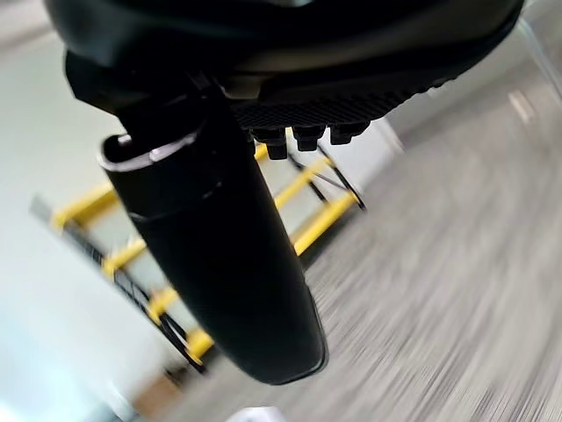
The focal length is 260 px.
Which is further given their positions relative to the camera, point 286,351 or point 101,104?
point 286,351

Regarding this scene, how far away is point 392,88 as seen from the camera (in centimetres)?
5.9

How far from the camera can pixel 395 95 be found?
0.062m

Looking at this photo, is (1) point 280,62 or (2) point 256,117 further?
(2) point 256,117

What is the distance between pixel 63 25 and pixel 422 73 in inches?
2.61

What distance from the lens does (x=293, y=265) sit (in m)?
0.073

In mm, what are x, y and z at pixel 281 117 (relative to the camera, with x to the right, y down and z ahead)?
(0, -29, 74)

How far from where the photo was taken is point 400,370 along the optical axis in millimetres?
913

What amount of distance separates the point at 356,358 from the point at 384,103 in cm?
122.6

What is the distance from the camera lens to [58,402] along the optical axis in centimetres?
155.8

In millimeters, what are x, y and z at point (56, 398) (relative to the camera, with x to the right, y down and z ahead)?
(-1326, 1057, 1556)

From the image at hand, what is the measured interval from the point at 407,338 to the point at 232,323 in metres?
1.135

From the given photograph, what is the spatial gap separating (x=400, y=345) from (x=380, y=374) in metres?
0.131

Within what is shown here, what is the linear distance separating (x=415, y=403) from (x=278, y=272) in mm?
990

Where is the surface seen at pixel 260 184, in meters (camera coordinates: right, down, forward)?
(-0.005, -0.009, 0.063)

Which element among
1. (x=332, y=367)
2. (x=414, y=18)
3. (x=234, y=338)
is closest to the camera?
(x=414, y=18)

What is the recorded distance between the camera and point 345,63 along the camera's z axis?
0.052 metres

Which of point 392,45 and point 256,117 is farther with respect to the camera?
point 256,117

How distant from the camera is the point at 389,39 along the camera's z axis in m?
0.047

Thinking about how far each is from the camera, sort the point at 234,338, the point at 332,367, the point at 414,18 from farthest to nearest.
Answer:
1. the point at 332,367
2. the point at 234,338
3. the point at 414,18

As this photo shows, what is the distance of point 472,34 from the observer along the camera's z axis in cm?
4.8

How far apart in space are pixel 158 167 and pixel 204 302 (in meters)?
0.034

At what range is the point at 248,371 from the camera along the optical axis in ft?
0.262
